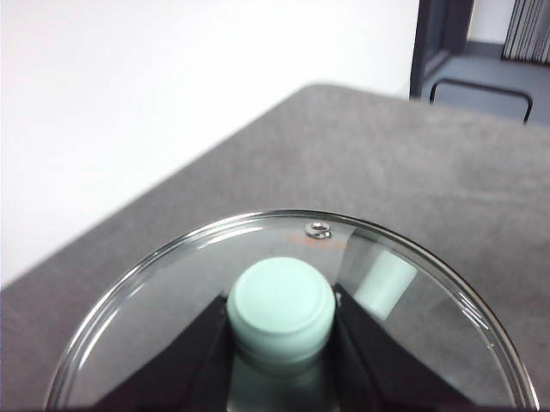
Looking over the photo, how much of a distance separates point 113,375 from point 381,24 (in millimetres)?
1138

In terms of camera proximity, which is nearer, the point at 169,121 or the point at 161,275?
the point at 161,275

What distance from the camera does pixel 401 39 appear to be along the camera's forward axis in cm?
122.7

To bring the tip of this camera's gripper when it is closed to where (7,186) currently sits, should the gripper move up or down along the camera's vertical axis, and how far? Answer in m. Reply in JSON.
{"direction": "up", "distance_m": 0.049}

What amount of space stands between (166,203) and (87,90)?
18.2 cm

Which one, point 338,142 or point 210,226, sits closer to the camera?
point 210,226

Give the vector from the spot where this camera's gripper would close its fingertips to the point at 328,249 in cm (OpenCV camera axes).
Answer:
(2.2, -0.7, 5.0)

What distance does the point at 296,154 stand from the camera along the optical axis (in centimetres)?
65.9

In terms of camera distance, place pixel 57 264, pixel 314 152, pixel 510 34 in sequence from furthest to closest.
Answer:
pixel 510 34 → pixel 314 152 → pixel 57 264

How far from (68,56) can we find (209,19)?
0.23 metres

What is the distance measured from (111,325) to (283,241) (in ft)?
0.26

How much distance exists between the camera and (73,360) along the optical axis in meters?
0.14

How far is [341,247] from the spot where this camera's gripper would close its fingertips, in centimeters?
5.8

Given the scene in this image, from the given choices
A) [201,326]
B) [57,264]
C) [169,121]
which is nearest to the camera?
[201,326]

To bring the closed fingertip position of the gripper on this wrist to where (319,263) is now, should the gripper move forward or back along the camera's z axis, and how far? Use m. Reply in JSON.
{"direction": "forward", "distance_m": 0.047}

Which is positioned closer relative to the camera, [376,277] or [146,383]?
[146,383]

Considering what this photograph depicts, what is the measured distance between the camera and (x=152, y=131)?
0.58 meters

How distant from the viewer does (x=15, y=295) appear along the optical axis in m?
0.46

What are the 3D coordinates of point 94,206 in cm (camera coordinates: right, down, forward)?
(-26.1, 0.0, 54.6)

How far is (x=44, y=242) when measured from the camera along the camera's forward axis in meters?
0.50

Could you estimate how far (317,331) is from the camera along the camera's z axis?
10.3 centimetres

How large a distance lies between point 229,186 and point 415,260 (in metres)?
0.45

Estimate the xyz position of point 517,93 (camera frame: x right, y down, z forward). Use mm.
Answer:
(884, -425, 1470)

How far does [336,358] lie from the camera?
97mm

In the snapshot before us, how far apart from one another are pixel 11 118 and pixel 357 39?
31.93 inches

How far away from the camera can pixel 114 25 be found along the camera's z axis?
486 mm

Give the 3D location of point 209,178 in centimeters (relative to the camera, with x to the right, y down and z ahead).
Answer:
(-11.6, -4.5, 62.2)
